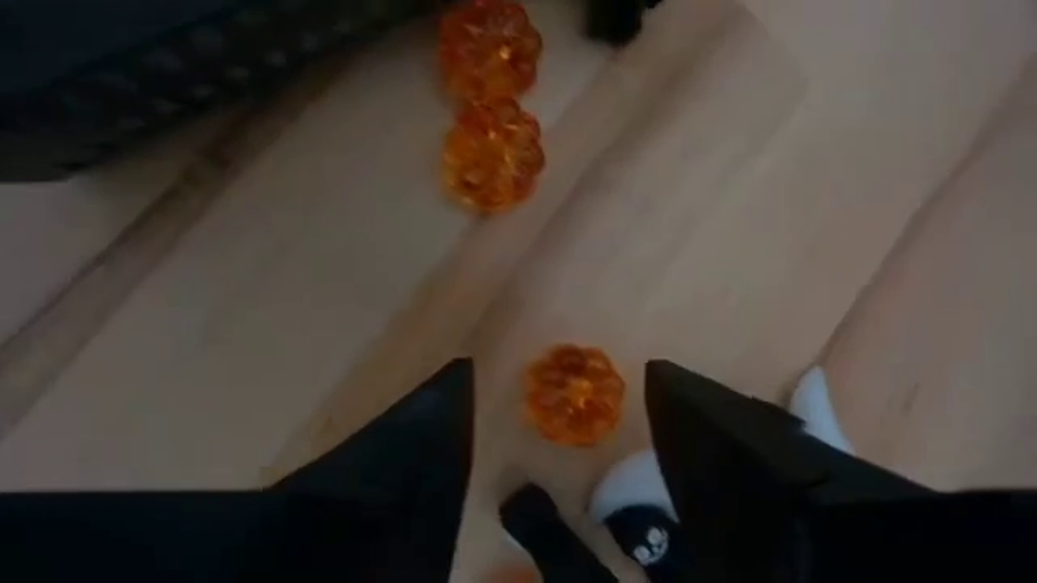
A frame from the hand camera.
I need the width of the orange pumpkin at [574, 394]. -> Approximately 0.9 in.
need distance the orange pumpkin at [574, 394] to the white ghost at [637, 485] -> Approximately 1.1 in.
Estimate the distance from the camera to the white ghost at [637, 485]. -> Approximately 4.9 in.
